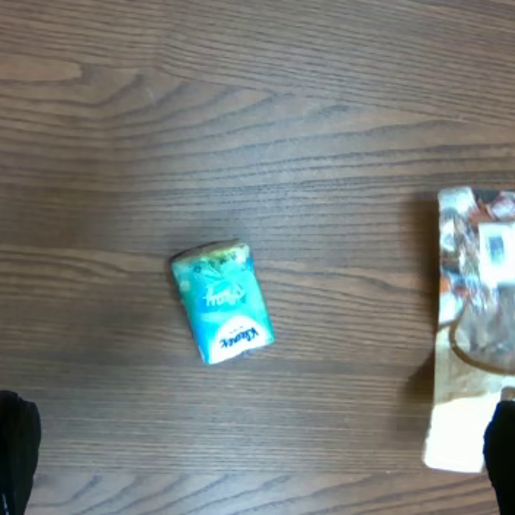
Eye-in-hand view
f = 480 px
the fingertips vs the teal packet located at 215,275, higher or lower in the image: lower
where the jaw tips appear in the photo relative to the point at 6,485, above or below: above
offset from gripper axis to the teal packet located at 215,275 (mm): left by 28; down by 77
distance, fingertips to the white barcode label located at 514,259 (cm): 31.1
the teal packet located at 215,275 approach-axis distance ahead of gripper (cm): 20.1
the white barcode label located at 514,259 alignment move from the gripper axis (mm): right by 185; down by 83
